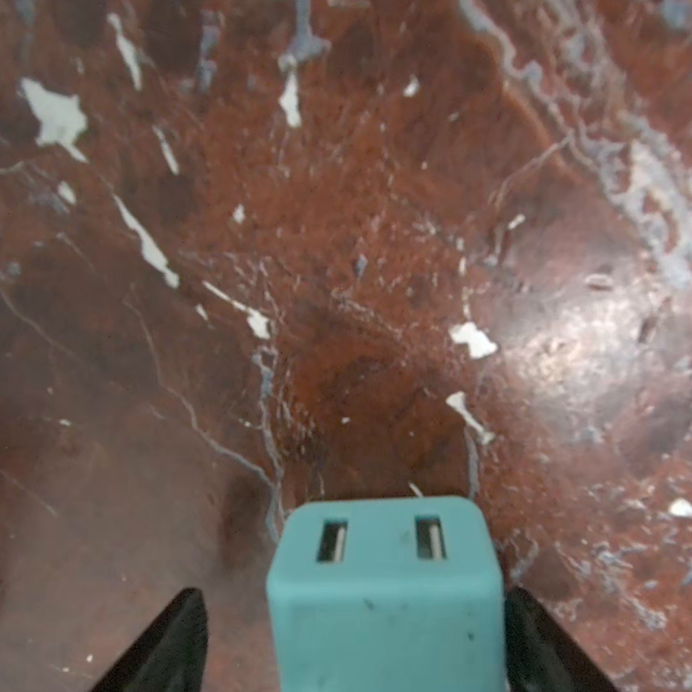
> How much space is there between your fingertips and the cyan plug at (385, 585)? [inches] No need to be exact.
1 in
